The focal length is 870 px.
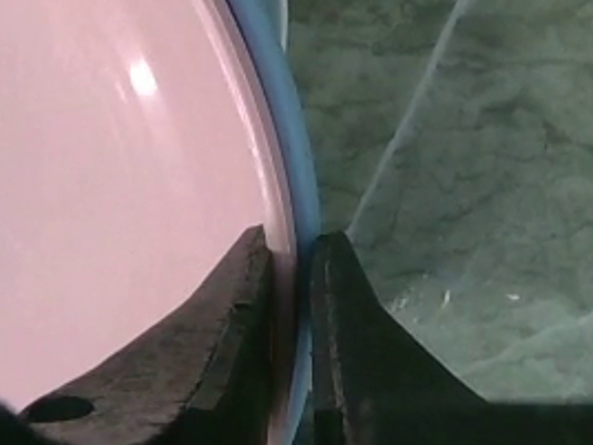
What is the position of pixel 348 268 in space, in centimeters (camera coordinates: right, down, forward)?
(0.7, 0.6, 12.2)

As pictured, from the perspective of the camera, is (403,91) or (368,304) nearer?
(368,304)

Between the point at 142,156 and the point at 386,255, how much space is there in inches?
3.86

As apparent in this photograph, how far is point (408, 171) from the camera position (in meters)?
0.244

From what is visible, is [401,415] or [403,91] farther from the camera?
[403,91]

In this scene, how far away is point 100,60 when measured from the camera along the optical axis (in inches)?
6.79

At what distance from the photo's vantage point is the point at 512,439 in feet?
0.112

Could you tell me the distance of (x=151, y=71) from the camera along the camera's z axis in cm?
16.6

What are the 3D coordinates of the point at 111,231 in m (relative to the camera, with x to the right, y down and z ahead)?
(-0.038, 0.002, 0.184)

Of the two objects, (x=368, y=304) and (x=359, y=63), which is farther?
(x=359, y=63)

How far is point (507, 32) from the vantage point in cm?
22.7

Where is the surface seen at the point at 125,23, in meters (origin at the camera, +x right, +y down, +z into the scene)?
(-0.033, -0.038, 0.166)

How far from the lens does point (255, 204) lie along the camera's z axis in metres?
0.157

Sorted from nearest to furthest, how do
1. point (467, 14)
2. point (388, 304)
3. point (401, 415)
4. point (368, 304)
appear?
point (401, 415) < point (368, 304) < point (467, 14) < point (388, 304)

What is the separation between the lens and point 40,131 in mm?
185

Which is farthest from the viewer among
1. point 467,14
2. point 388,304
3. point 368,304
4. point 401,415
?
point 388,304

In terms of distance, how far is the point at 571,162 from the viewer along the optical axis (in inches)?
9.01

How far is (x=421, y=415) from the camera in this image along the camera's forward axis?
0.116 feet

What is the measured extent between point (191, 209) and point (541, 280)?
112mm

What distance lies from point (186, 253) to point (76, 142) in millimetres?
34

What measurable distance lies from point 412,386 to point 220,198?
8.7 cm

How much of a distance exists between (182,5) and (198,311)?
0.225 feet
